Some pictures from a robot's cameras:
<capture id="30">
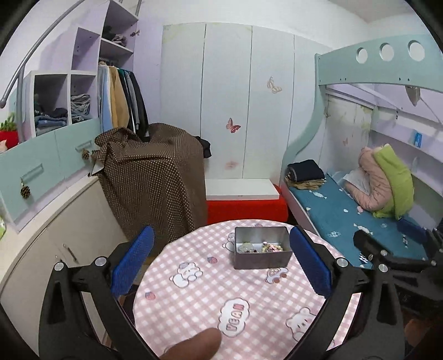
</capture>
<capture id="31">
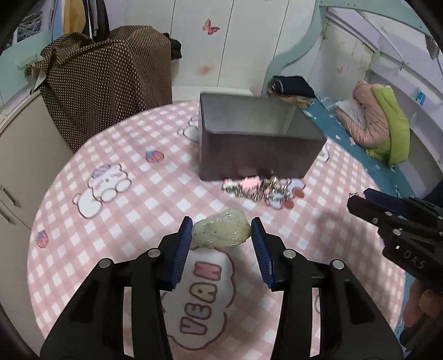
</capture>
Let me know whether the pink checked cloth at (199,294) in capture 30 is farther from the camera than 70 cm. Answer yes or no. No.
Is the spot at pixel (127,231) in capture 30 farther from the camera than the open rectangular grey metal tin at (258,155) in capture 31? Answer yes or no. Yes.
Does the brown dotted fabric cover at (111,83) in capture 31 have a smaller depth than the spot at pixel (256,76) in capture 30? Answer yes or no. Yes.
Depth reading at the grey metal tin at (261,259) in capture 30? Approximately 35.4 cm.
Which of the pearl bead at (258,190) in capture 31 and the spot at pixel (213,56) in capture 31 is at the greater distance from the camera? The spot at pixel (213,56) in capture 31.
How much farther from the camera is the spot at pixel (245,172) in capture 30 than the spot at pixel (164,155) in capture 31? 136.7 cm.
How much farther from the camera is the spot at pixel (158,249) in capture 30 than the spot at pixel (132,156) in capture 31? 71.7 cm.
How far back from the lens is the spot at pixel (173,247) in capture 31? Approximately 7.9 cm.
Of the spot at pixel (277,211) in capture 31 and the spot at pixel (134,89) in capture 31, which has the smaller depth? The spot at pixel (277,211) in capture 31.
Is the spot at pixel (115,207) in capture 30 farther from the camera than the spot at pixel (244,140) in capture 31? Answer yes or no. Yes.
